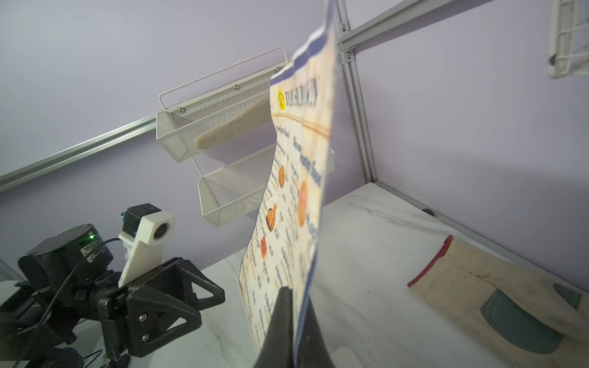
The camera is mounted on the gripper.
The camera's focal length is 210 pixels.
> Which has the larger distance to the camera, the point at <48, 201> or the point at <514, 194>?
The point at <48, 201>.
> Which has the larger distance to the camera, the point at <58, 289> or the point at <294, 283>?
The point at <58, 289>.
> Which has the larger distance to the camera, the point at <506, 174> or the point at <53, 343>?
The point at <506, 174>.
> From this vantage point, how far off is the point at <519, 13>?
24.5 centimetres.
